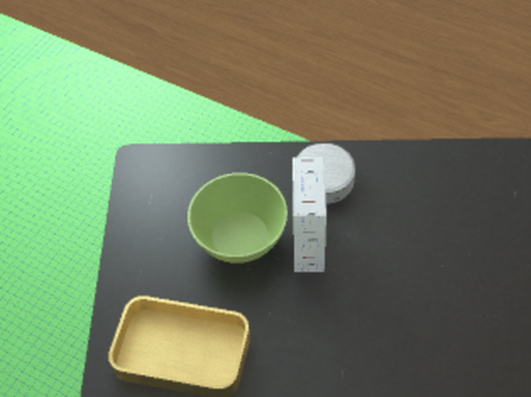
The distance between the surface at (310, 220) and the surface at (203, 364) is 0.218 m.
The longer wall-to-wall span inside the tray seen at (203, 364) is 0.148 m.
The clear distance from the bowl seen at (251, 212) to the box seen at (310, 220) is 0.008 m.
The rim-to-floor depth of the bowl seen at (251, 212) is 0.054 m.
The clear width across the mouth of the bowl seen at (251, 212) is 0.123 m.
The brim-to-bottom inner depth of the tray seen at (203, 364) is 0.027 m.
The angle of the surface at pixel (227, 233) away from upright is 90 deg.
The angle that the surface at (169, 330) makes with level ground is 0 deg.
